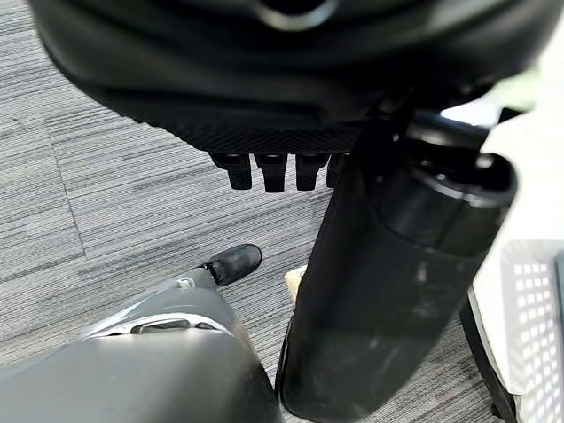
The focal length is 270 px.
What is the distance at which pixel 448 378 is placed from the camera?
584 millimetres

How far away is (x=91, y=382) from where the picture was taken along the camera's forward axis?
0.303 feet

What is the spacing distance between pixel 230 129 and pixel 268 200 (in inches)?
21.26

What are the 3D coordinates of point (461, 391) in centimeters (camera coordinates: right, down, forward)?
(41.3, 41.4, 58.1)

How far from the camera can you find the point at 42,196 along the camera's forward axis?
0.56 meters

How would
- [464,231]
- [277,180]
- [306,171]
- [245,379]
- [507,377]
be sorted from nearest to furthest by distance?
[464,231]
[245,379]
[306,171]
[277,180]
[507,377]

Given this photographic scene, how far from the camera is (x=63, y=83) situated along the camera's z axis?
606mm

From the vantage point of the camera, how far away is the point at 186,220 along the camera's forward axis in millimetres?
578

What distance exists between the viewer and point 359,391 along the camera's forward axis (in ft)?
0.21

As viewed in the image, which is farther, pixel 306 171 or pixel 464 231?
pixel 306 171

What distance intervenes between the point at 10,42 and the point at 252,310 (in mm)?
788

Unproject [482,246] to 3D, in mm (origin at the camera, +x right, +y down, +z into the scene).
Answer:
(32, 6, 41)

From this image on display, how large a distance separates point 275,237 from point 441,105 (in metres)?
0.55

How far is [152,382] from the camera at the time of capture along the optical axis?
0.09 metres

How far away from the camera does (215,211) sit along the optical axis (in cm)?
58.9

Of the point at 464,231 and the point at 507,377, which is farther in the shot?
the point at 507,377

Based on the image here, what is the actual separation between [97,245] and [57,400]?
1.814 ft

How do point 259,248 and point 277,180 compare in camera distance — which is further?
point 259,248

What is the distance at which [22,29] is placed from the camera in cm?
62.0

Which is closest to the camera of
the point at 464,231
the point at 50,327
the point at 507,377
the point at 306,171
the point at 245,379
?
the point at 464,231

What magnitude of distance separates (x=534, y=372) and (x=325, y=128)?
0.33 meters

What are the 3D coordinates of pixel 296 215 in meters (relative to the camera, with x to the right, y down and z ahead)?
(0.033, 0.011, 0.609)

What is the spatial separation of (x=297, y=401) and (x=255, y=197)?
53.8 cm
